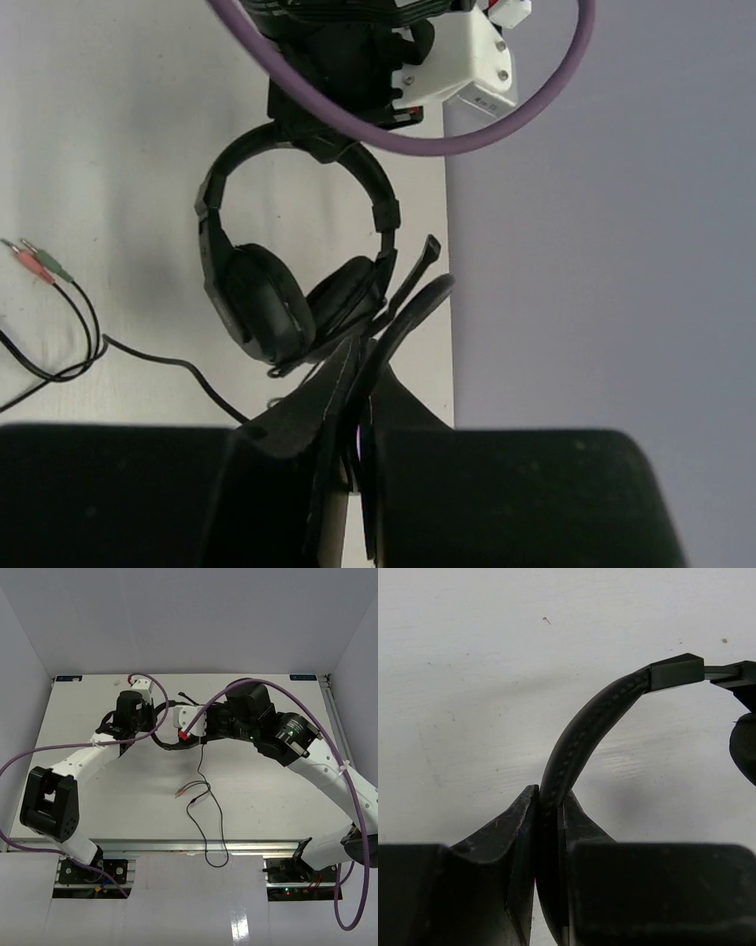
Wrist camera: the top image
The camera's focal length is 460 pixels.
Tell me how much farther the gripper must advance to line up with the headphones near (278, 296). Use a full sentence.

Along where the gripper points, the separation between its tips and the headphones near (278, 296) is 10.7 cm.

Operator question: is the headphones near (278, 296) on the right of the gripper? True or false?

False

